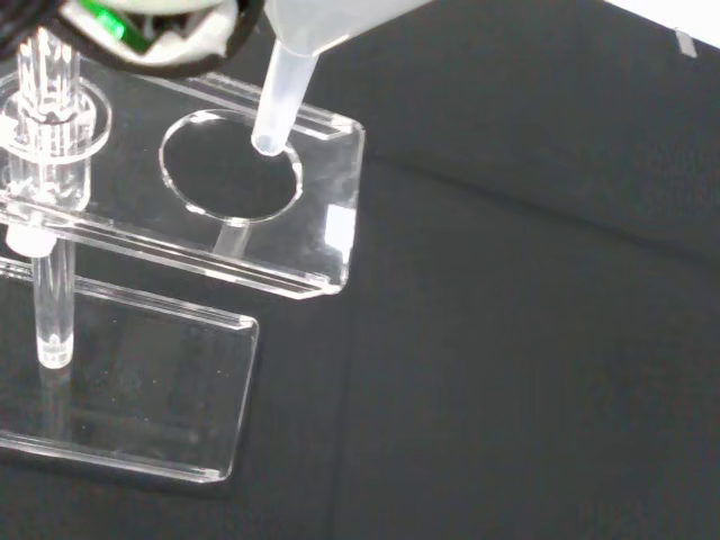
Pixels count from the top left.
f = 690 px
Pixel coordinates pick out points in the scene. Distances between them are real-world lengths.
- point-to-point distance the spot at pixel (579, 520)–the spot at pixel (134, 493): 26.2 centimetres
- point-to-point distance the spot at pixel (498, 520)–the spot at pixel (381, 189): 23.9 centimetres
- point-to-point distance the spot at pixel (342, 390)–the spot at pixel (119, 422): 12.5 centimetres
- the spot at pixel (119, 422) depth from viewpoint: 35.3 centimetres
